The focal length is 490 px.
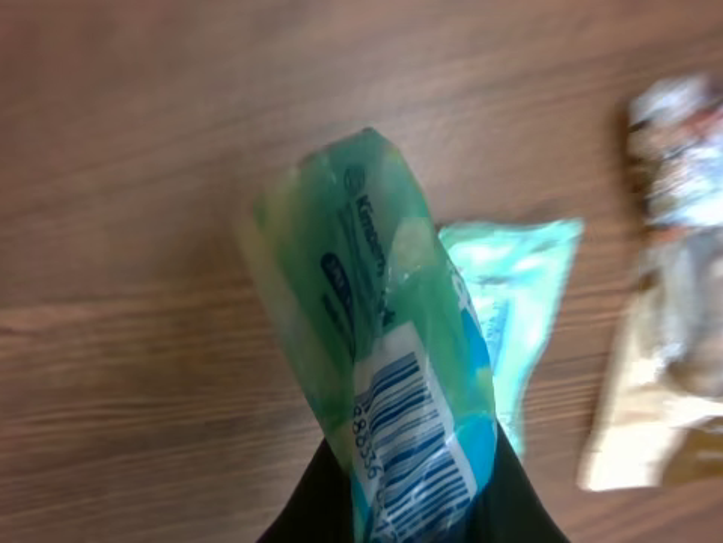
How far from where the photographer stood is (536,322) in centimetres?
23.0

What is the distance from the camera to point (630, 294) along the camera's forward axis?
0.855 ft

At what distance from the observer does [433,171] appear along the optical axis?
0.242m

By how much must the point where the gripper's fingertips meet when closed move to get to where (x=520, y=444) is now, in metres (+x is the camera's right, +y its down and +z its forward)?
(0.081, 0.061, 0.167)

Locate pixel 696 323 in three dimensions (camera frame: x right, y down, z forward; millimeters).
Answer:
(176, 27, 242)

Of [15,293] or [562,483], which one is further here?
[562,483]

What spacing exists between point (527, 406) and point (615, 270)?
0.089 m

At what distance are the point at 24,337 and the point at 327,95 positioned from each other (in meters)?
0.178

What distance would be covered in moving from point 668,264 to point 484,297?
0.352 ft

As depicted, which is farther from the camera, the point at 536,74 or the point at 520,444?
the point at 520,444

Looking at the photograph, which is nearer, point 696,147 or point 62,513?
point 696,147

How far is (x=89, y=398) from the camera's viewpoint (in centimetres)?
23.9

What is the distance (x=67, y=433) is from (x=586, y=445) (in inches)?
10.62

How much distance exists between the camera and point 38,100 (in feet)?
0.729

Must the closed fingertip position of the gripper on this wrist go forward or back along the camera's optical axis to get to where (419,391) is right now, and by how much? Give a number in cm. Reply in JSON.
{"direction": "back", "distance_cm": 3.1}

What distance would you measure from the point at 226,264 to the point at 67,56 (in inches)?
4.40

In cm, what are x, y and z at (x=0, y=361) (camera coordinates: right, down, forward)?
(-16.3, 4.1, 23.4)

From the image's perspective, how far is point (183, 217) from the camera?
0.767 feet

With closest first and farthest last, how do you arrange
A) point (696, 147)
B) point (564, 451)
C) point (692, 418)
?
point (696, 147) < point (692, 418) < point (564, 451)

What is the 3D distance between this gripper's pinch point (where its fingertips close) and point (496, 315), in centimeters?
14.0

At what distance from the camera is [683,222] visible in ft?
0.753

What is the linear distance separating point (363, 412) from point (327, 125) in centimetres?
19.1

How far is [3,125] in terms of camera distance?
0.222 metres

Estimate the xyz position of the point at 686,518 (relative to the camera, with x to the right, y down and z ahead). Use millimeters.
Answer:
(199, 151, 281)

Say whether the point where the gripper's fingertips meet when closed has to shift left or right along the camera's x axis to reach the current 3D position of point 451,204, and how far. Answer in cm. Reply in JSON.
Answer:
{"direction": "right", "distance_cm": 3.9}

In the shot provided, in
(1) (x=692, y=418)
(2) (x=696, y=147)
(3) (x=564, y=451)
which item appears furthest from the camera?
(3) (x=564, y=451)

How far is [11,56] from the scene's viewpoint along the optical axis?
0.220m
